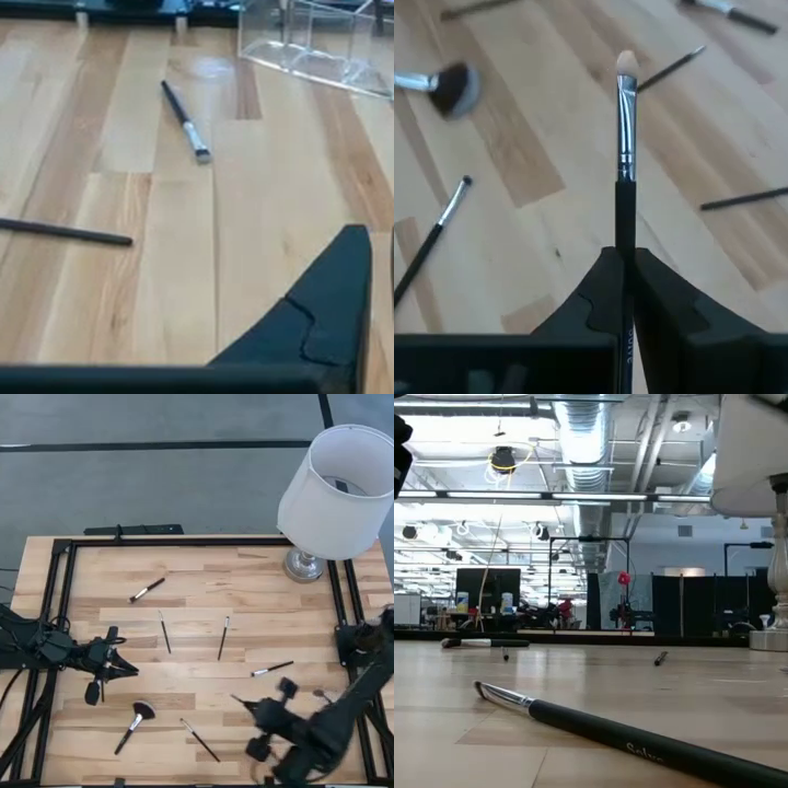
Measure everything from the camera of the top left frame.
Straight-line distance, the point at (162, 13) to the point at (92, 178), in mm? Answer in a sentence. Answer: Going straight from the point at (162, 13) to the point at (92, 178) covers 299 millimetres.
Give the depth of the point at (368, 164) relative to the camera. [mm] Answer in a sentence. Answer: From the lens, the point at (368, 164) is about 448 millimetres away.
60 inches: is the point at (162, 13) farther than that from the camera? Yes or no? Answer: no
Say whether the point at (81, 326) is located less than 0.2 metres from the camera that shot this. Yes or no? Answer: no
